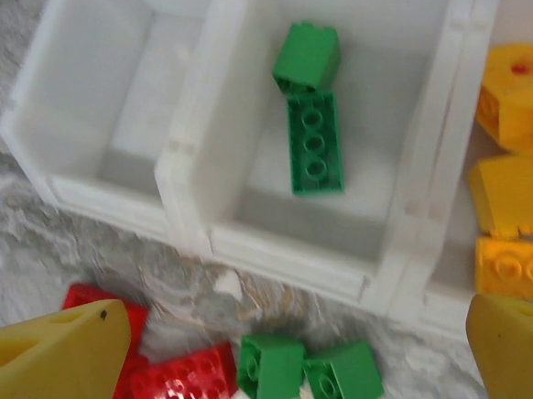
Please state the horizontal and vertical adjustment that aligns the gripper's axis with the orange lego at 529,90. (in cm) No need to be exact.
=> right: 12cm, then up: 4cm
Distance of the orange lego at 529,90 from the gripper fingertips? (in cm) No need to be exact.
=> 16cm
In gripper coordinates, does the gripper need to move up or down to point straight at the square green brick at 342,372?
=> down
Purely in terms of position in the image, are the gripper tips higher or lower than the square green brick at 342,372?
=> higher
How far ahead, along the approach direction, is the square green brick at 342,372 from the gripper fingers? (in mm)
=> 63mm
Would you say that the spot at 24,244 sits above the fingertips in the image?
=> yes
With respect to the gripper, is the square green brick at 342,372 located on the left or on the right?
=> right
